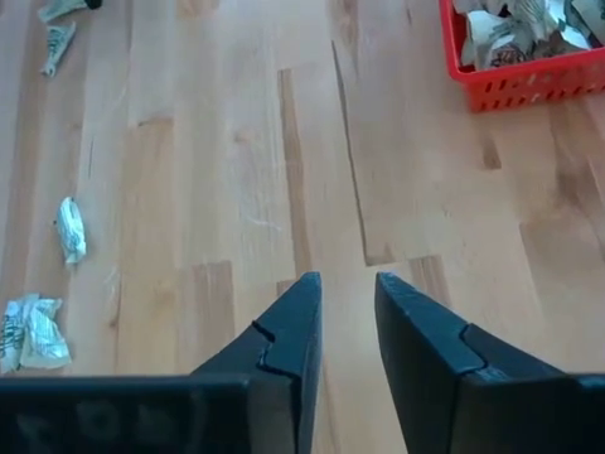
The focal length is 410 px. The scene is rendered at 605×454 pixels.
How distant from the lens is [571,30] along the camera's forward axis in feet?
0.63

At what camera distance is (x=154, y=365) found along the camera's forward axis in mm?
269

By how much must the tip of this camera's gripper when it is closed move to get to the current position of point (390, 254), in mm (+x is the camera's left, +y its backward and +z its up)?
(-37, -131, 2)

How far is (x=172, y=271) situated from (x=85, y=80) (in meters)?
0.21

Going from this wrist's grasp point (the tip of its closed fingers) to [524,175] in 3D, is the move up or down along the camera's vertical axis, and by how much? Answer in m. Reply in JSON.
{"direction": "up", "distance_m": 0.047}

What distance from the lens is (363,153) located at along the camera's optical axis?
0.862 ft

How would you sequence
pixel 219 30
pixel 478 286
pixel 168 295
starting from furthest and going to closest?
pixel 219 30, pixel 168 295, pixel 478 286

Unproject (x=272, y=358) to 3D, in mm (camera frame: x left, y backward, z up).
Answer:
(4, -63, -20)

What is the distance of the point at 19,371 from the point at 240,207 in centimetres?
19.5

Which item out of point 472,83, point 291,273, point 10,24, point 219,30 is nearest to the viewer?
point 472,83

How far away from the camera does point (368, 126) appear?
0.27m

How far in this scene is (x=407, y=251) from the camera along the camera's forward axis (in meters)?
0.24

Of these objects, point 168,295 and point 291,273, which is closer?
point 291,273

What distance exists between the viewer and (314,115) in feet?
0.93

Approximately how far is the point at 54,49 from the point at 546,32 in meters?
0.40

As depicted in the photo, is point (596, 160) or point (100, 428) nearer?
point (100, 428)

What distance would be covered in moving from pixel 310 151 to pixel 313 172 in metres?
0.01

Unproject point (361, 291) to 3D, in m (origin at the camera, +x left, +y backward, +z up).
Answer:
(-0.034, -0.239, -0.038)

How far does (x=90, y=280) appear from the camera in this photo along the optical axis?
30.4cm

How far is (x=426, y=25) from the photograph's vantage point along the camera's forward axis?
0.27 m

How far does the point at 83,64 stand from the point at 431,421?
0.41 metres

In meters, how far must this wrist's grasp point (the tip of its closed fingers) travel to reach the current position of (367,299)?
0.13

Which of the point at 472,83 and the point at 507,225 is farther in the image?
the point at 507,225

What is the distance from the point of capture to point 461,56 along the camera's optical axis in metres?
0.23

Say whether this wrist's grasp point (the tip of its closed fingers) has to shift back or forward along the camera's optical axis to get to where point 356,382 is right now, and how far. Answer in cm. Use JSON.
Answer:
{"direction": "forward", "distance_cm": 11.8}

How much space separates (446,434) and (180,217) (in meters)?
0.26

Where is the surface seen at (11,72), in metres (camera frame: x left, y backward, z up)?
(0.280, -0.402, 0.149)
